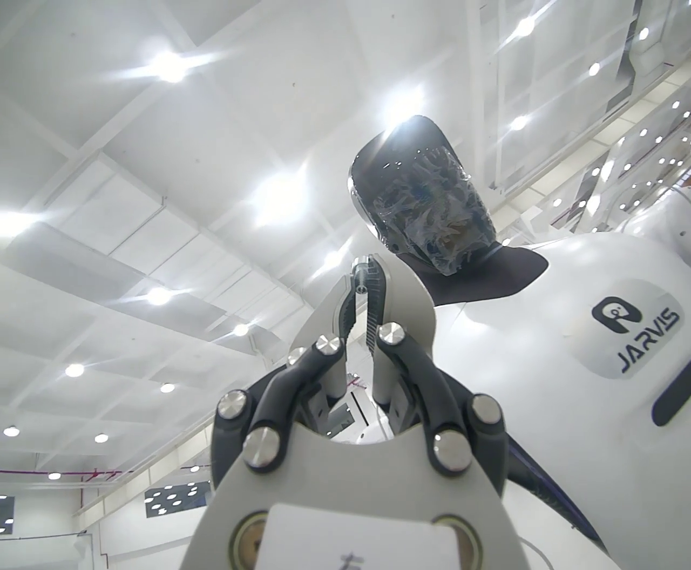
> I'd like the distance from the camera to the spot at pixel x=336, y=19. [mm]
It's about 2392mm away.
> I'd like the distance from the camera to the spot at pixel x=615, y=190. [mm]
It's about 4435mm away.
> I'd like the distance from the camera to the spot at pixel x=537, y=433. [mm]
It's about 212mm away.
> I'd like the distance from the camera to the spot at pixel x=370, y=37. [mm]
It's about 2581mm away.
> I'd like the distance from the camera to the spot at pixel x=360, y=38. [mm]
It's about 2560mm away.
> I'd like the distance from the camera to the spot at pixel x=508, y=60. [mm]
It's about 3282mm away.
